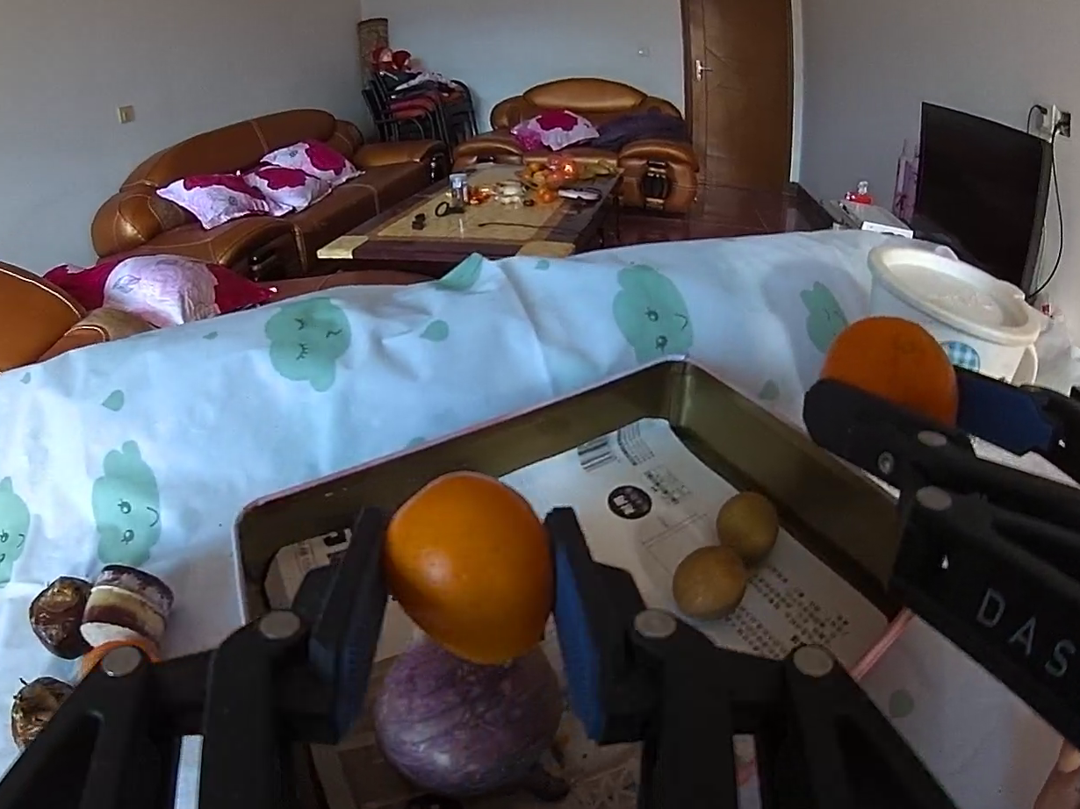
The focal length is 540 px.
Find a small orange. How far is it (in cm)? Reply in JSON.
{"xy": [470, 574], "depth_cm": 9.3}
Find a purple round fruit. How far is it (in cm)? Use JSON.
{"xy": [464, 728], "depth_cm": 10.5}
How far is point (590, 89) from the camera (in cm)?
337.2
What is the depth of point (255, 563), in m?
0.177
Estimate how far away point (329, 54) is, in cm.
346.1
